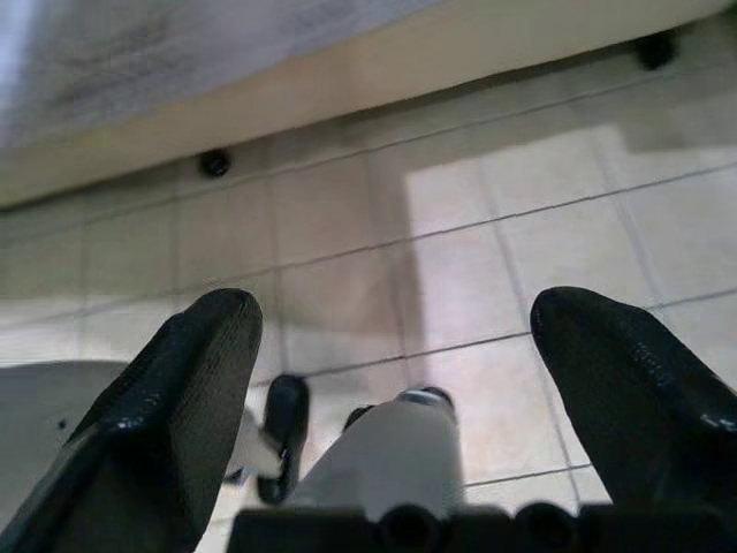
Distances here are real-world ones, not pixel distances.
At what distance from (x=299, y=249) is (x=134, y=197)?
35.9 cm

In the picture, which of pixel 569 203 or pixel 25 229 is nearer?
pixel 569 203

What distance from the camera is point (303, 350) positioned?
0.695 metres

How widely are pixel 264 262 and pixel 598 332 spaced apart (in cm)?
70.7

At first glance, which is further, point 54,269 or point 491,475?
point 54,269

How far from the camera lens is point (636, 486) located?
6.9 centimetres

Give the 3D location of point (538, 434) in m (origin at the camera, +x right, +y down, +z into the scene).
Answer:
(0.225, 0.219, 0.617)

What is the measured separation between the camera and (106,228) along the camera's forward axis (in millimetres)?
853

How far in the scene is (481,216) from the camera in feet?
2.324

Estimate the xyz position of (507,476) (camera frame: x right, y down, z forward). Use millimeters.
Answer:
(182, 272, 611)

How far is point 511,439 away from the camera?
0.621 meters

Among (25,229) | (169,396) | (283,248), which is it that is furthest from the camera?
(25,229)

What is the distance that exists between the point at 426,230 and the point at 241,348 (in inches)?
25.16

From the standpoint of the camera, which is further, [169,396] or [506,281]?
[506,281]

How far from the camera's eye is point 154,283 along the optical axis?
0.799 m

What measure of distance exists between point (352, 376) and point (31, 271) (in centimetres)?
64.7

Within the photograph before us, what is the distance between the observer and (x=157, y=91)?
545 mm

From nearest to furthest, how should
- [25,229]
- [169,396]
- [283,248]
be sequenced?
[169,396] → [283,248] → [25,229]

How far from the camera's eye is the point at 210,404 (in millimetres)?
72

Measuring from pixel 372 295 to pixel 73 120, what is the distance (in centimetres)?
45.0

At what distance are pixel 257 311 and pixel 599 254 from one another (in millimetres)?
671

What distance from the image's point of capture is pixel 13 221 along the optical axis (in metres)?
0.891

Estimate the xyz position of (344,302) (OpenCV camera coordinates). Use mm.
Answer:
(-36, 48, 705)
